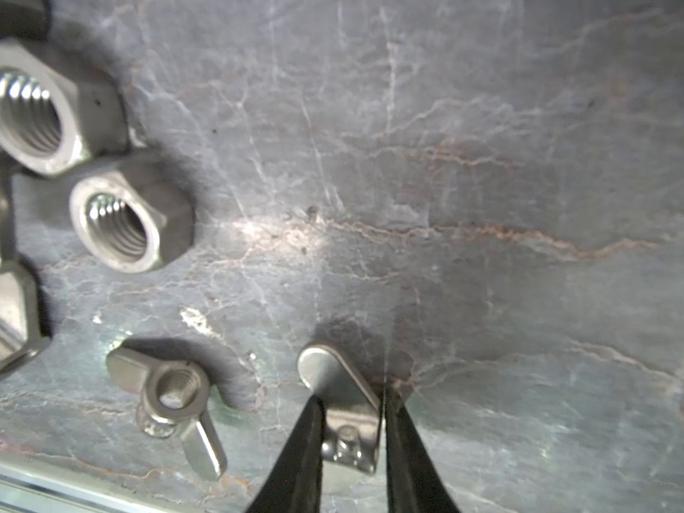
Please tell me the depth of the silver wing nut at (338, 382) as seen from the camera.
Around 9.0 cm.
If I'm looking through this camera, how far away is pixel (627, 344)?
Around 7.4 cm.
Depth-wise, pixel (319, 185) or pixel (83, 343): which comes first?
Pixel (319, 185).
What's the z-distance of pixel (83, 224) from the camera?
Around 7.4 cm.
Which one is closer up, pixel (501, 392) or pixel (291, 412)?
Pixel (501, 392).
